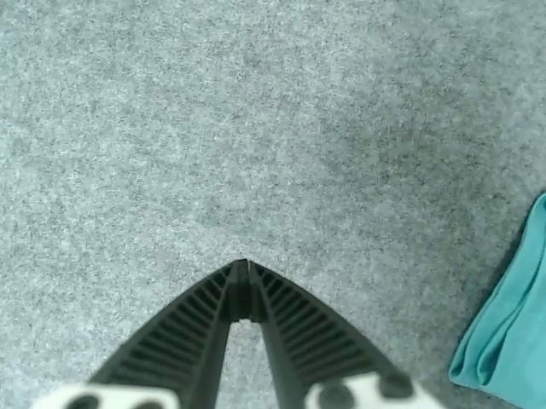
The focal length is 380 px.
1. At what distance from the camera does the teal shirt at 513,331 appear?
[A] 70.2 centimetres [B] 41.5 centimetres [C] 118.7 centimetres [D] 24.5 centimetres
[D]
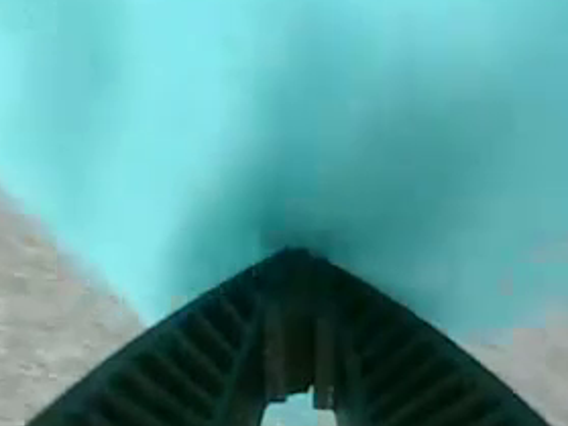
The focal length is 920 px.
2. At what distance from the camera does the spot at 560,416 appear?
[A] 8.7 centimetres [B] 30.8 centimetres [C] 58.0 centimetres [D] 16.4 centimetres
[D]
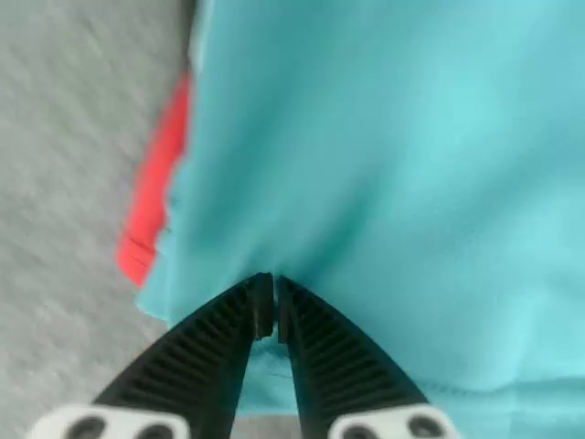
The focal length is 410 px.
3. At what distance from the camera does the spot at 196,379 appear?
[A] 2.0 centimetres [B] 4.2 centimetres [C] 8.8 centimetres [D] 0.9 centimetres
[C]
